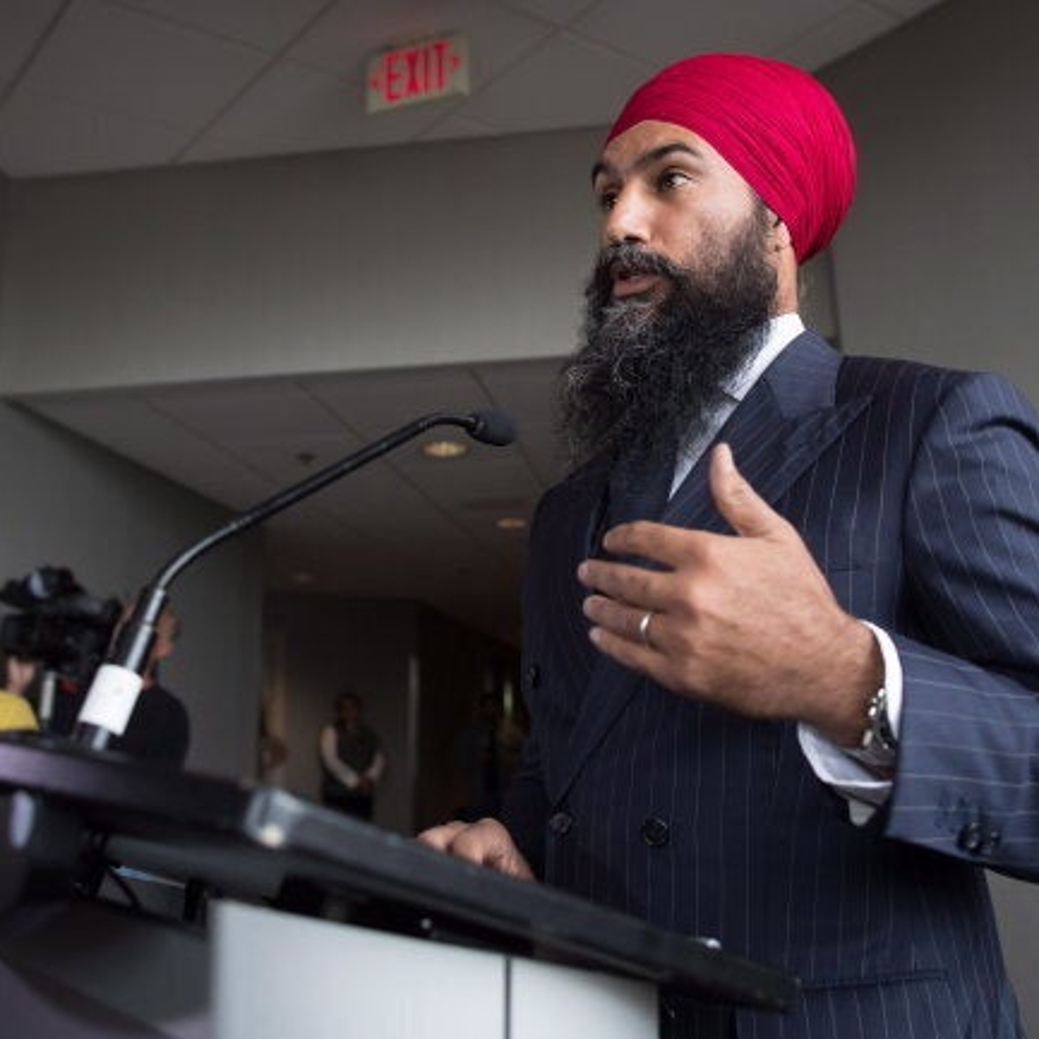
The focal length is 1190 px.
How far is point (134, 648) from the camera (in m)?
0.77
